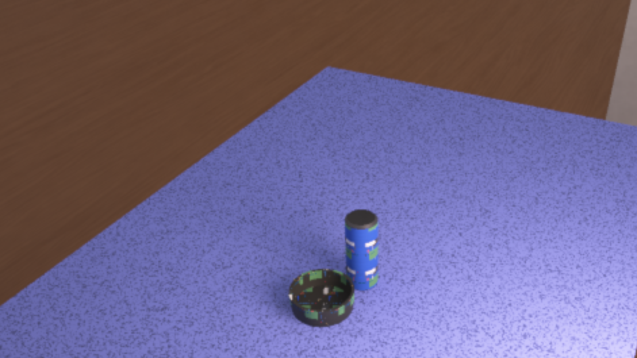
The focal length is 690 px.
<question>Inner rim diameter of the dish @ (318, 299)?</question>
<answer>9.6 cm</answer>
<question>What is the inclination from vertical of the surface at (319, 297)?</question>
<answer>90°</answer>
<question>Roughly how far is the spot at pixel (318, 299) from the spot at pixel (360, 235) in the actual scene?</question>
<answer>13.4 cm</answer>
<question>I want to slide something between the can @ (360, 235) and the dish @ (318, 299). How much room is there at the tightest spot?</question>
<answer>0.8 cm</answer>
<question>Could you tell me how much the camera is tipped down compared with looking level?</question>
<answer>31°</answer>
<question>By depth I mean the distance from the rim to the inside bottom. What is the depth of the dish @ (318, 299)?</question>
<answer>3.1 cm</answer>
